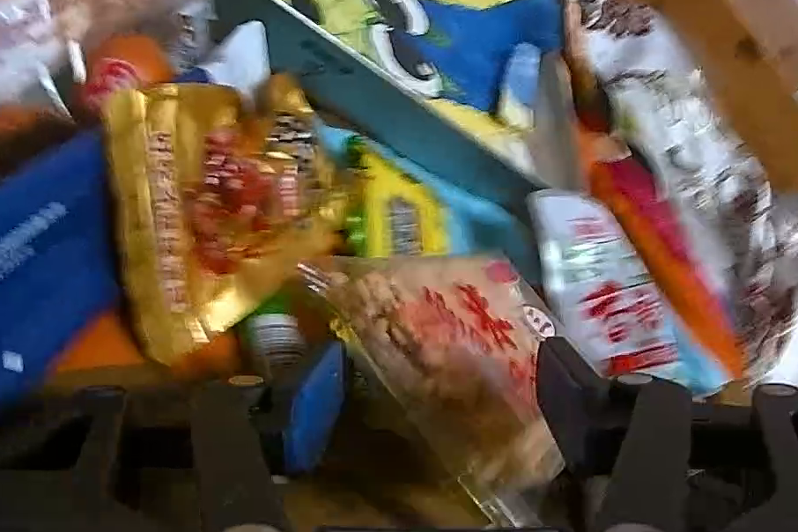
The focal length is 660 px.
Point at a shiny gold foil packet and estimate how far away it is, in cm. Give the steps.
Pixel: (210, 217)
Endpoints: (218, 84), (246, 317)
Size in the image = sqrt((246 - 218)**2 + (317 - 84)**2) = 235 px
True size ~ 5.8 cm
Distance = focal length * true size / size in the image = 660 * 5.8 / 235 = 16.3 cm
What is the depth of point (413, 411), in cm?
13.0
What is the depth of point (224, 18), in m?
0.218
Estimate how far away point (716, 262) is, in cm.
41.9
